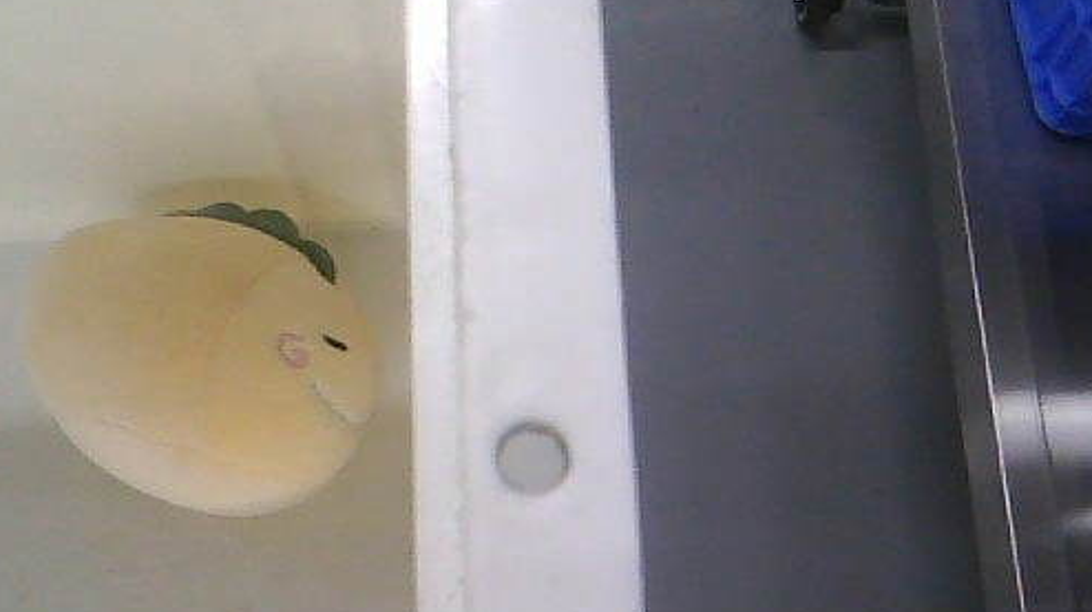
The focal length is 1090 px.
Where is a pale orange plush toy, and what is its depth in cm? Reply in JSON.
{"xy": [202, 356], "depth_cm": 27.1}
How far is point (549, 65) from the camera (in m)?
0.101
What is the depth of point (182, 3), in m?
0.244
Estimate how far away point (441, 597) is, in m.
0.087
